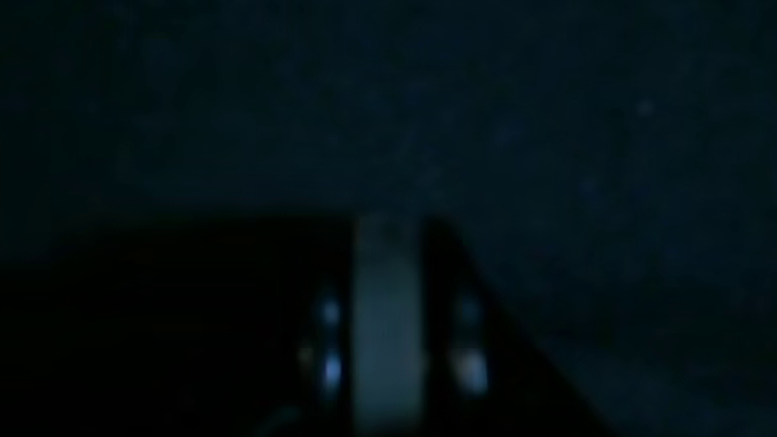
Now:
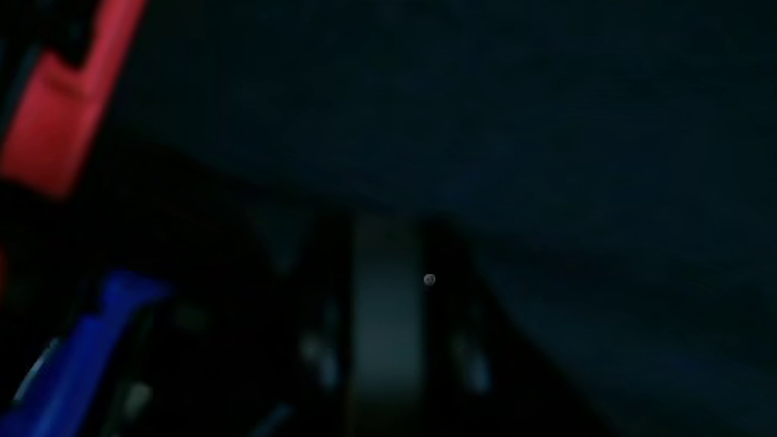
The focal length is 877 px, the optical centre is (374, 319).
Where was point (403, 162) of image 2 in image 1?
[21, 241]
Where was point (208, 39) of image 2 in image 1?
out of view
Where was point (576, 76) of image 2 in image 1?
[143, 103]
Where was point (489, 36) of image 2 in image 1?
[49, 88]
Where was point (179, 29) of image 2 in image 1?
out of view
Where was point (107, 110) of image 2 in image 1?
out of view
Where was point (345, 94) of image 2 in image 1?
out of view
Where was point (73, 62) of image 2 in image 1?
out of view
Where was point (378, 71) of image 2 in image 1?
out of view
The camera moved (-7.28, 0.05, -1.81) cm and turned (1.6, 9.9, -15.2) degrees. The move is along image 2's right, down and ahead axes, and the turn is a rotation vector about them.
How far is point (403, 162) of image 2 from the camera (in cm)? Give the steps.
Same point in image 1: (21, 241)
Lens distortion: small
With the camera's turn undone = (21, 241) rotated by (-1.6, -9.9, 15.2) degrees = (-133, 141)
Disparity in x = -133 - 403 = -536 px
Pixels from centre = -133 - 374 = -507 px
Depth = (focal length × move right - pixels from centre × move ahead) / disparity = (877 × (-7.28) - (-507) × (-1.81)) / (-536) = (-6384.56 - 917.67) / (-536) = -7302.23 / (-536) = 13.6 cm
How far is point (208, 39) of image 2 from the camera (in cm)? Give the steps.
Same point in image 1: out of view, so can't triangulate
Estimated depth ≈ 13.7 cm
